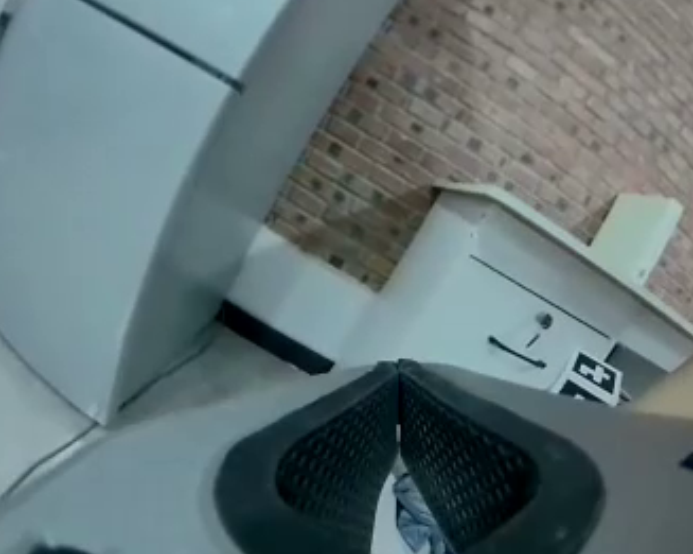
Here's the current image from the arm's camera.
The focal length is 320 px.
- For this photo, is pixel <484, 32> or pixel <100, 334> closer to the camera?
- pixel <100, 334>
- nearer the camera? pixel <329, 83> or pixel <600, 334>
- pixel <600, 334>
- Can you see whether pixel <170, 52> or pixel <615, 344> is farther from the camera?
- pixel <615, 344>
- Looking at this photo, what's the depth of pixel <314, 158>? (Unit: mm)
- 918 mm
